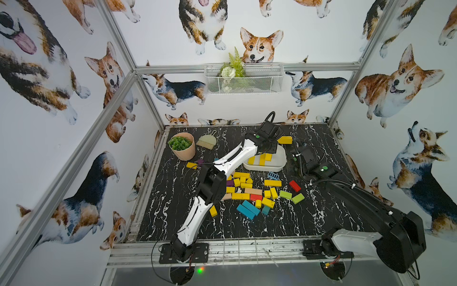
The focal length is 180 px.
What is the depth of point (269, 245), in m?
0.78
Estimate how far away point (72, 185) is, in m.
0.55
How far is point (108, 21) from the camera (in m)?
0.75
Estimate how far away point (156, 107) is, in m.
1.15
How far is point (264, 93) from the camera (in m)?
0.94
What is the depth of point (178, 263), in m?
0.73
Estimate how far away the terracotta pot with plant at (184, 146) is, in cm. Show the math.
Physical span ≈ 13.3 cm
Edge pixels: (173, 153), (194, 139)
Span in pixels = √((194 - 173)² + (153 - 139)²) = 25 px
Distance = focal length × physical span / span in pixels = 180 × 13.3 / 25 = 95.8 cm
